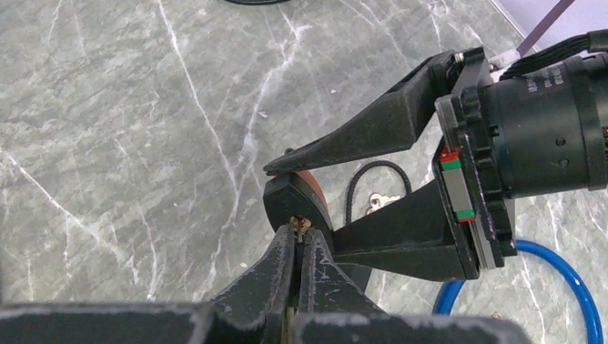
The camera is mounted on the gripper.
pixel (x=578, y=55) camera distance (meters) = 0.16
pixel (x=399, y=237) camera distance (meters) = 0.19
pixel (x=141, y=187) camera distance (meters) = 0.33
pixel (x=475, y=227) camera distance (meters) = 0.17
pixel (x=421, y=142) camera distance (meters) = 0.40
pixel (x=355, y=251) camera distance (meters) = 0.19
